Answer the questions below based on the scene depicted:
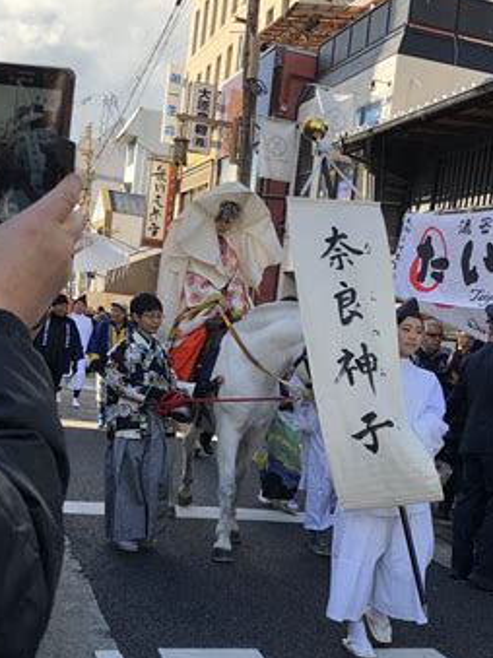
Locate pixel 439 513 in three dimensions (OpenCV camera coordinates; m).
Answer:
(2.17, 2.07, 10.03)

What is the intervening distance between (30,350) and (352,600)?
451cm

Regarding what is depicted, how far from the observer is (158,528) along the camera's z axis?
777cm

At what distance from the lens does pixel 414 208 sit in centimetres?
1459

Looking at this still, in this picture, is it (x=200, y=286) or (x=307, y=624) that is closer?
(x=307, y=624)

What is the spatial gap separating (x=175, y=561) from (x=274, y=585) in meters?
0.88

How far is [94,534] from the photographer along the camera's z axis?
7710 mm

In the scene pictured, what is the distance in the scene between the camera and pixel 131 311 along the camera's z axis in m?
7.49

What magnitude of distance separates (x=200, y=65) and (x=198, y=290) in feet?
112

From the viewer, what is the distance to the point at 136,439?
7.29 metres

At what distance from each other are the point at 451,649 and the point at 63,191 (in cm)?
517

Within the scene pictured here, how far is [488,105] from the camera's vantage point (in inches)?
450

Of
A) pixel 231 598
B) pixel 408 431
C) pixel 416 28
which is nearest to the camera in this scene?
pixel 408 431

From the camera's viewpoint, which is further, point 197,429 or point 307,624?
point 197,429

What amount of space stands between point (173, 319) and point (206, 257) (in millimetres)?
678

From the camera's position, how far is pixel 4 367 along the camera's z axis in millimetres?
1155

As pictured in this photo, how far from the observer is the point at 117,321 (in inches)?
584

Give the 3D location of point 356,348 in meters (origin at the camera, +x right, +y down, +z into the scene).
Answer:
(0.65, 0.12, 5.37)

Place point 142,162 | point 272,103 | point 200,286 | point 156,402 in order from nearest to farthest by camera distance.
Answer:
point 156,402
point 200,286
point 272,103
point 142,162

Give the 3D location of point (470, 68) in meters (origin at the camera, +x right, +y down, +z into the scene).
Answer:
(4.59, -5.28, 18.95)

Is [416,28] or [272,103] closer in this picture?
[416,28]

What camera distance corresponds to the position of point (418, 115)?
40.0 ft

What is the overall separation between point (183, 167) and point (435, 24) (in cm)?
1663
